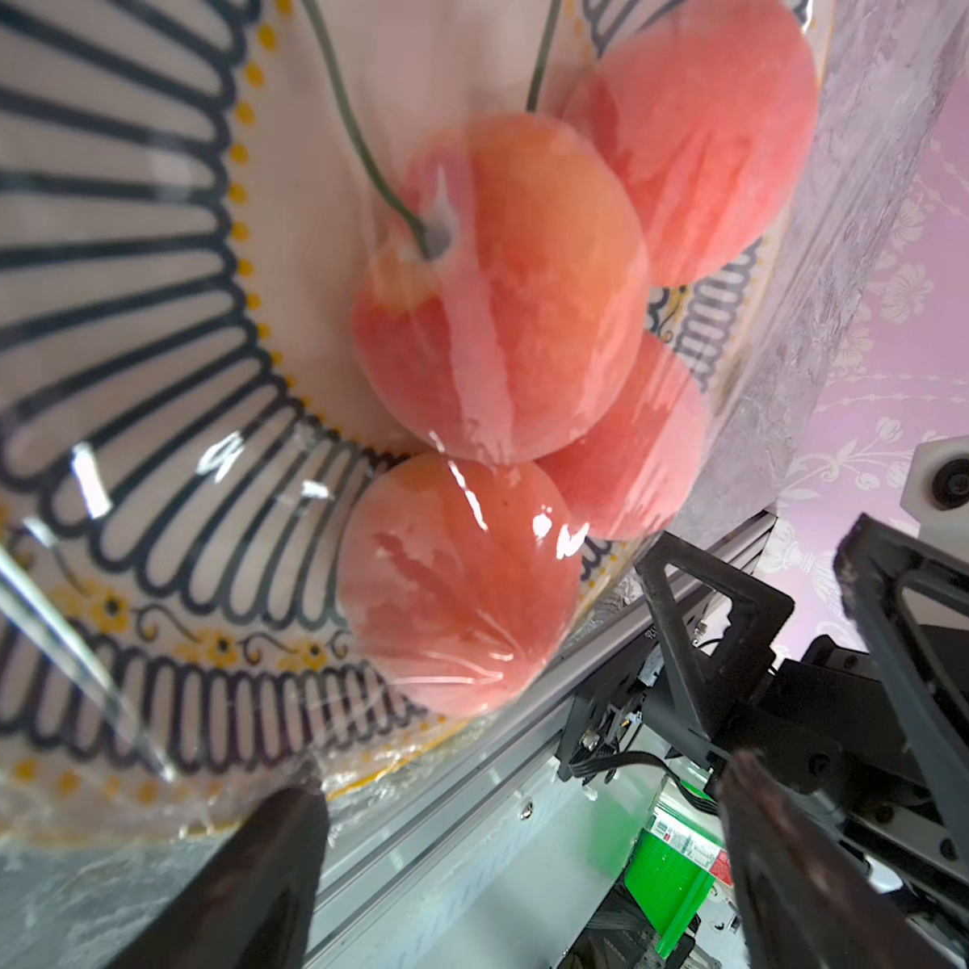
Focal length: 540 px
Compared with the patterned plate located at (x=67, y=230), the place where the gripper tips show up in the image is lower.
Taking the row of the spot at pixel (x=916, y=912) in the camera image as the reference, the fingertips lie above it.
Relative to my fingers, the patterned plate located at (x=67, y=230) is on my left.
